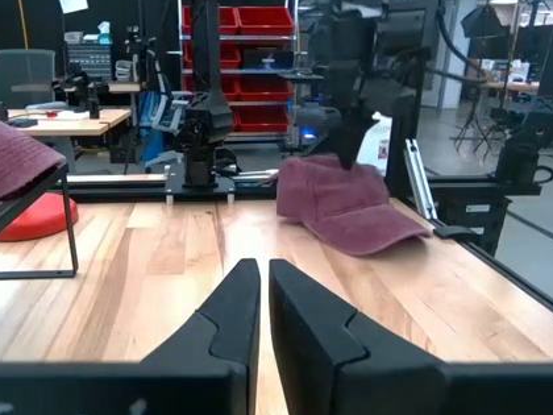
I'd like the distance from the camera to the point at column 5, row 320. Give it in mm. approximately 392 mm
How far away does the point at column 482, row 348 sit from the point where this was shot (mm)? approximately 408 mm
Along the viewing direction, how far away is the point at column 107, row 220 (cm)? approximately 65.4 cm
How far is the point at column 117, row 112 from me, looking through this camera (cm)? approximately 244.3 cm
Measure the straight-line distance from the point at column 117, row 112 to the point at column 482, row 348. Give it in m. approximately 2.428 m
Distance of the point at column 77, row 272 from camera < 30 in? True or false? true
